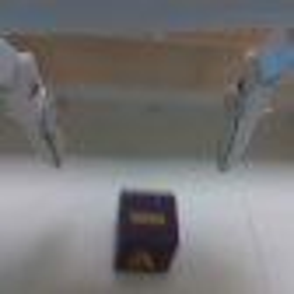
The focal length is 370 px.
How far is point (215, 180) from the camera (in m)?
0.28
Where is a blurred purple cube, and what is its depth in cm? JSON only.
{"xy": [148, 232], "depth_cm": 20.8}
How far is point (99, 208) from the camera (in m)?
0.25
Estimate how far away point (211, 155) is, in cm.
29.4
